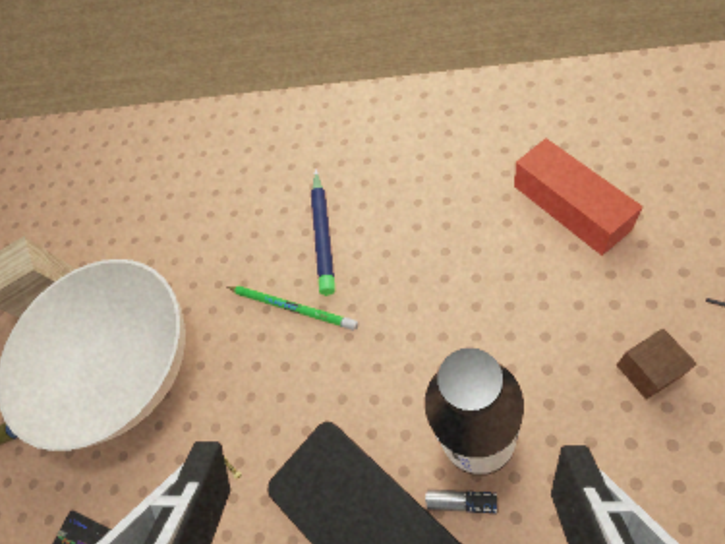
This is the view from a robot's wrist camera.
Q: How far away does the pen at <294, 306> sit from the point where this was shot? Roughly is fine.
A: 450 mm
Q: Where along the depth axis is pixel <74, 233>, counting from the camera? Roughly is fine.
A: 571 mm
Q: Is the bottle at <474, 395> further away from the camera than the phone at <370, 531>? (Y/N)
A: N
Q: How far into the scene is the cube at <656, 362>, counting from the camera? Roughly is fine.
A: 334 mm
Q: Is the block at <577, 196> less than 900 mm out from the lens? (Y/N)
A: Y
